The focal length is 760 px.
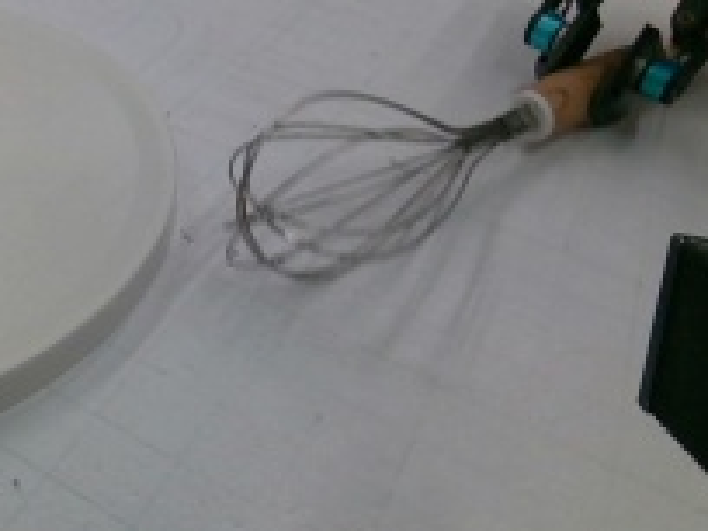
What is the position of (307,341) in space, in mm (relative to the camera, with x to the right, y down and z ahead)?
(-14, 21, 216)

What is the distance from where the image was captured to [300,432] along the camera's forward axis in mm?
194

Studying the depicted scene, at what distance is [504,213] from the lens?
11.29 inches

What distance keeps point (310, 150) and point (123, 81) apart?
0.249 feet

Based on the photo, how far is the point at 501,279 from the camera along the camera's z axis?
0.26m

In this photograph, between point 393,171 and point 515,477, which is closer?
point 515,477

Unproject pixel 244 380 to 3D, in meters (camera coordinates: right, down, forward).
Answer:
(-0.029, 0.030, 0.200)

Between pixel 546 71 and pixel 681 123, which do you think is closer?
pixel 546 71

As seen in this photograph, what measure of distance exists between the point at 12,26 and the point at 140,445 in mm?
196

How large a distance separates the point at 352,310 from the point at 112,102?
0.12 meters

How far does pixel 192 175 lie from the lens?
10.10 inches

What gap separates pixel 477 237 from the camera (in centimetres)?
27.2

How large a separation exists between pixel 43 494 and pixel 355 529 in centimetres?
7.1

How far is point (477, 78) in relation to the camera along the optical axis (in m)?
0.36

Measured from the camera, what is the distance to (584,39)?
0.34 m

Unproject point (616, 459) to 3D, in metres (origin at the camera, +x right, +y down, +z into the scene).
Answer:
(0.067, 0.051, 0.217)

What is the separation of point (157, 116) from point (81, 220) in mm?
64

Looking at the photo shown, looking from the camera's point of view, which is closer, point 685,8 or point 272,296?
point 272,296

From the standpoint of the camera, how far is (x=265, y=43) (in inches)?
13.34

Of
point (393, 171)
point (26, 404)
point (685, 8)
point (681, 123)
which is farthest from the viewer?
point (681, 123)

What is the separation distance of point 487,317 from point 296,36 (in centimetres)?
17.7

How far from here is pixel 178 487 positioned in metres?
0.17

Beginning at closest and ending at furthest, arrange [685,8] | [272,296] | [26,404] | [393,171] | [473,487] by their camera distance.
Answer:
[26,404] < [473,487] < [272,296] < [393,171] < [685,8]
